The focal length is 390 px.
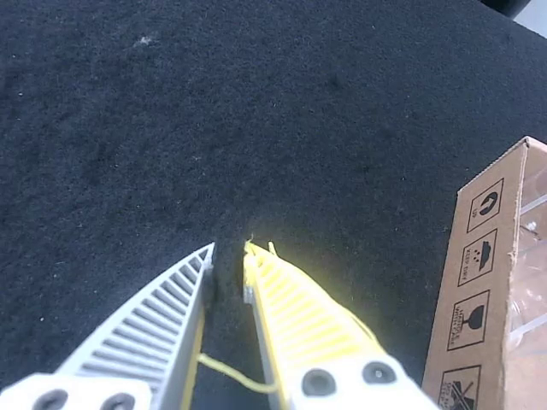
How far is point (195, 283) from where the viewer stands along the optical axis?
0.12 m

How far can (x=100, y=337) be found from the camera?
93 millimetres

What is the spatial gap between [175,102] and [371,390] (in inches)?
7.24

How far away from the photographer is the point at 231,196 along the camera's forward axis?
195 millimetres

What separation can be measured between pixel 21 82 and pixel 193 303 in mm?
169

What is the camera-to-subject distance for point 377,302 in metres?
0.18

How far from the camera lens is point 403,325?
18.1 centimetres

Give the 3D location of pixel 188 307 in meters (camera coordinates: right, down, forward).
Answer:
(-0.021, 0.030, 0.109)

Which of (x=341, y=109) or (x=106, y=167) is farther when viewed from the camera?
(x=341, y=109)

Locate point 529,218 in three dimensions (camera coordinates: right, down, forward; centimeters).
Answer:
(14.5, 1.0, 21.4)

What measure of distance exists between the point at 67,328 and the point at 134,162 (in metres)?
0.08

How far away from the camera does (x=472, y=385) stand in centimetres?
13.5

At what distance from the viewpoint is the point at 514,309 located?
19.5 cm

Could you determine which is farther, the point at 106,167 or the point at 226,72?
the point at 226,72

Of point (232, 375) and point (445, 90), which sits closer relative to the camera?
point (232, 375)

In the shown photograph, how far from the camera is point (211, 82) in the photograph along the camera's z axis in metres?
0.23

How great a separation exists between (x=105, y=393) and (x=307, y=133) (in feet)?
0.59
